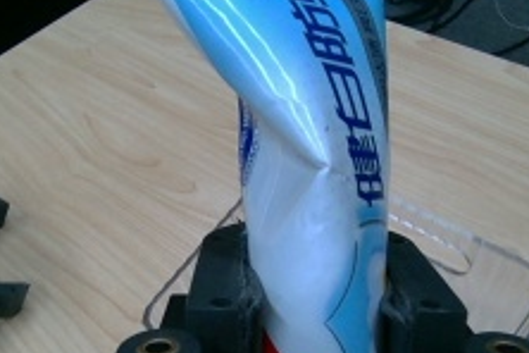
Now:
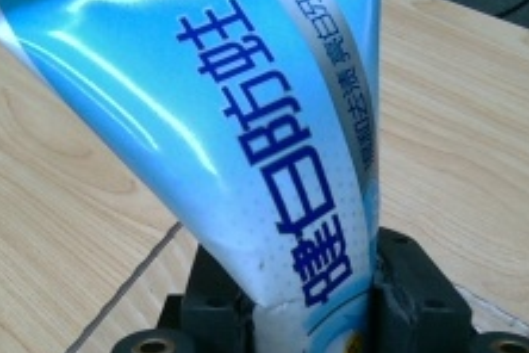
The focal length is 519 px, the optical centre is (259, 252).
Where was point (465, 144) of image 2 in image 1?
[458, 151]
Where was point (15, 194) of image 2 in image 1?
[100, 194]
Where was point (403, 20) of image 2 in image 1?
[408, 55]
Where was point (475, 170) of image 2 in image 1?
[465, 171]
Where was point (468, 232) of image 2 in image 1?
[458, 217]
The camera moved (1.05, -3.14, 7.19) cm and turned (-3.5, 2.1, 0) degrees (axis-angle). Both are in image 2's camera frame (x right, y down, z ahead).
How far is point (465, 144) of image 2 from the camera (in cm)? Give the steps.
Same point in image 1: (458, 151)
Lens distortion: small
Corrected for the turn = (458, 151) rotated by (3.5, -2.1, 0) degrees = (439, 119)
Disparity in x = 439 - 465 = -26 px
Pixels from centre = 439 - 259 = 180 px
Depth = (focal length * move right - pixels from centre * move ahead) / disparity = (519 * 1.05 - 180 * 7.19) / (-26) = (544.95 - 1294.2) / (-26) = -749.25 / (-26) = 28.8 cm
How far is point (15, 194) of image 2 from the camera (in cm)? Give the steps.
Same point in image 1: (100, 194)
Lens distortion: small
Corrected for the turn = (100, 194) rotated by (3.5, -2.1, 0) degrees = (77, 161)
Disparity in x = 77 - 15 = 62 px
Pixels from centre = 77 - 259 = -182 px
Depth = (focal length * move right - pixels from centre * move ahead) / disparity = (519 * 1.05 - (-182) * 7.19) / 62 = (544.95 - (-1308.58)) / 62 = 1853.53 / 62 = 29.9 cm
